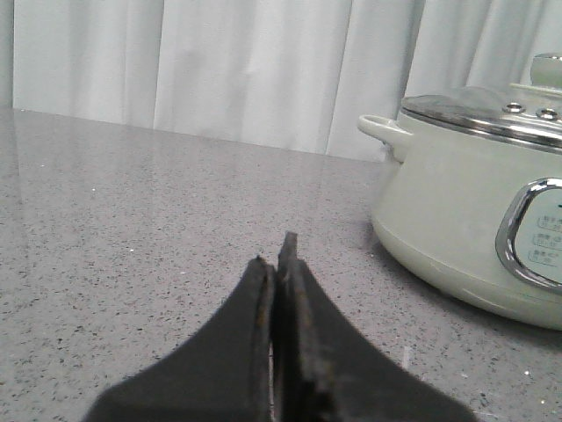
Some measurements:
depth separation the point at <354, 208> to the point at <248, 105> (inches):
10.0
the point at <352, 294> camera distance (inches):
12.9
the point at <365, 166> camera distance (inches):
28.8
true distance the point at <354, 208> to the point at <248, 105> (inches):
13.5
